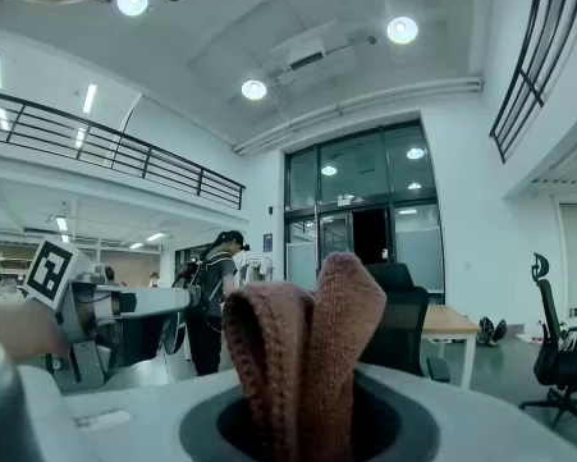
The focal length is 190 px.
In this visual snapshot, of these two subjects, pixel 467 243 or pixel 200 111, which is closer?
pixel 467 243

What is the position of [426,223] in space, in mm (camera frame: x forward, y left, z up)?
(3199, -2633, 229)

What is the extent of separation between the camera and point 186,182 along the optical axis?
4.192 meters

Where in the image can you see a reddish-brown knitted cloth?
(300,355)

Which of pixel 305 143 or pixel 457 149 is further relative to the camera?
pixel 305 143

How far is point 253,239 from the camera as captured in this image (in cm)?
501.0

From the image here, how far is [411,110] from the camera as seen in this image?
3.486m

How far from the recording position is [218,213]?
458.9cm

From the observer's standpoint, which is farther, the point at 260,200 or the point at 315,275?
the point at 260,200

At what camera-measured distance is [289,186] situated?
5.198 meters

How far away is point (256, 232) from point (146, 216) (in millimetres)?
2588

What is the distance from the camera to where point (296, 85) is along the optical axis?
13.175 ft

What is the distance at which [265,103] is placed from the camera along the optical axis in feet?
15.142

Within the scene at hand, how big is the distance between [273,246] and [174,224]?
8.536 ft

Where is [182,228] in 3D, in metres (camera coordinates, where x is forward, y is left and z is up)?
(5.074, 2.881, 0.130)

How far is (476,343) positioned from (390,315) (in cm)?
247.3

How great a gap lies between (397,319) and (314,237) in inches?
139.73

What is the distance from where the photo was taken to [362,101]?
3781 millimetres
